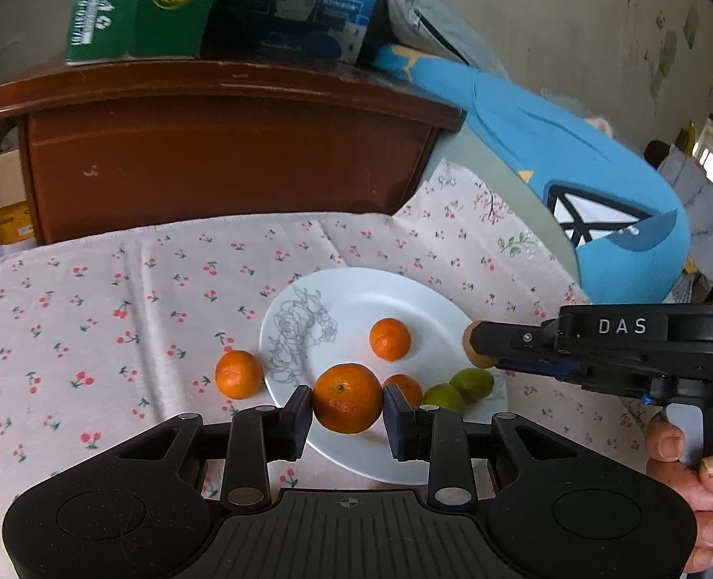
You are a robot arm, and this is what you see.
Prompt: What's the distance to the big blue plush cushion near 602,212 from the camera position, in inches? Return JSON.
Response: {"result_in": 10.4}

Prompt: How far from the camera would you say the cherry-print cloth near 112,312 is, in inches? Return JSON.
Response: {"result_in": 8.8}

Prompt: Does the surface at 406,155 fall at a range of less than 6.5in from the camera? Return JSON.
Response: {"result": false}

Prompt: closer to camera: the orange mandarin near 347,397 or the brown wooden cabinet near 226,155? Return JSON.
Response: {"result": "orange mandarin"}

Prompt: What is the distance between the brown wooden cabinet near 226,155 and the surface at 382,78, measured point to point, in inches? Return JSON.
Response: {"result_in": 8.2}

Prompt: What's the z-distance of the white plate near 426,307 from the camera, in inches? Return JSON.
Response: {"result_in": 12.8}

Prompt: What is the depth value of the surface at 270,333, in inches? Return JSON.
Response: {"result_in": 9.5}

